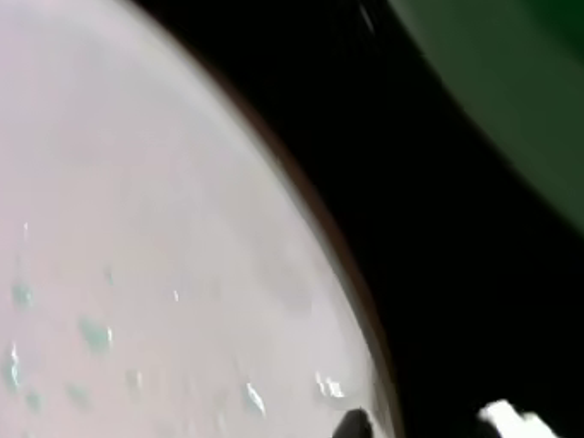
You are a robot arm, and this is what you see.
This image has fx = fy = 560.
Prompt: Is the surface at (341, 319) in front of the surface at (172, 411), as seen from the camera? Yes or no?
Response: yes

Prompt: How far from the camera would you say the surface at (105, 16) is? Give it in cm. Digits only.
Response: 10.3

Prompt: Can you tell how far the surface at (370, 358) is from the camera? Give it in cm. Digits only.
Response: 9.5

Prompt: I'd like the distance from the camera to the surface at (550, 426). Give it in cm. Digits only.
Response: 8.7

Prompt: What distance separates the surface at (266, 356) from the camera? Give it in cm. Digits only.
Response: 10.6

Prompt: Say the depth of the surface at (170, 293). Give it in cm. Digits only.
Response: 11.2

